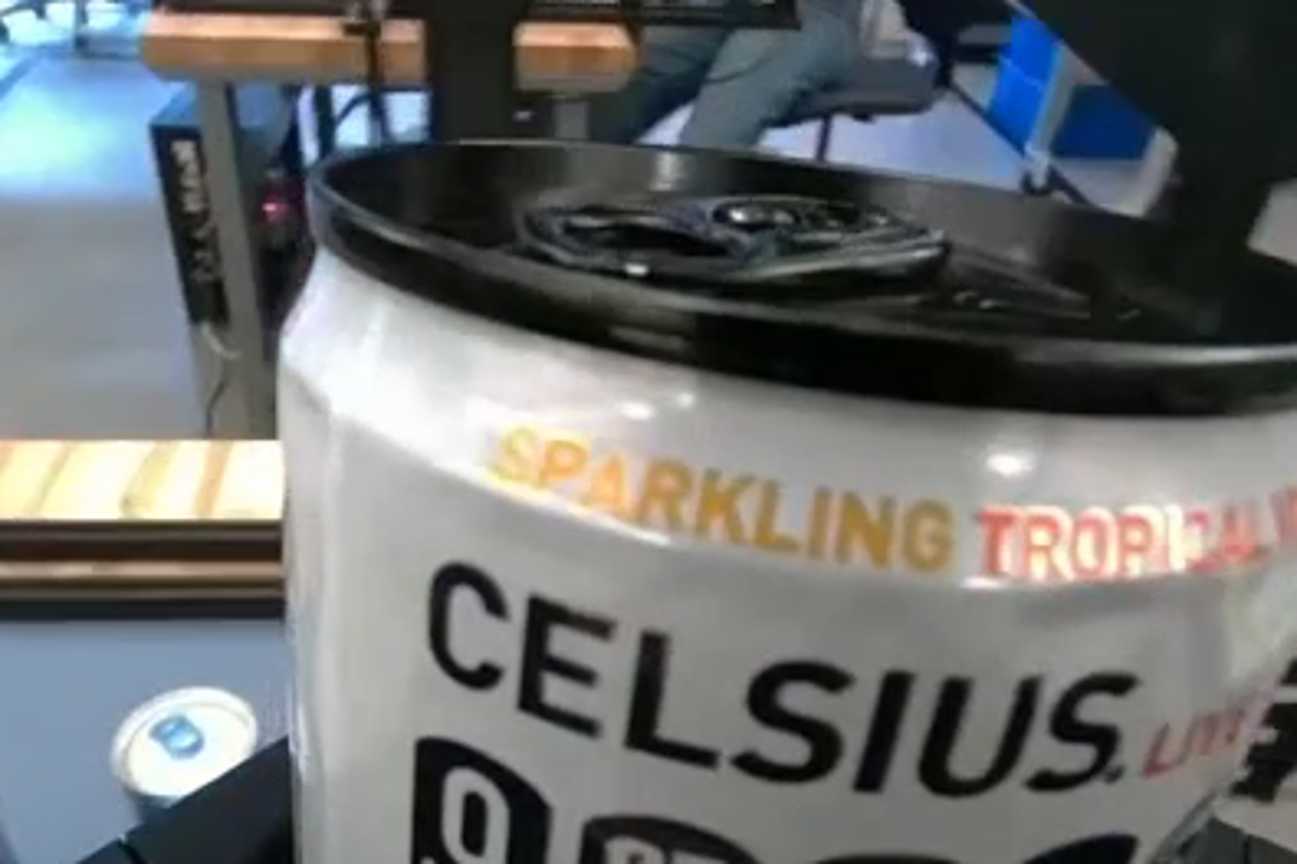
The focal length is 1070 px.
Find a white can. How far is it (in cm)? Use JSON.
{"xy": [806, 655], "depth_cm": 4.7}
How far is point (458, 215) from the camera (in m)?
0.078
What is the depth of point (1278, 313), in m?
0.064
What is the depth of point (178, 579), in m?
0.664
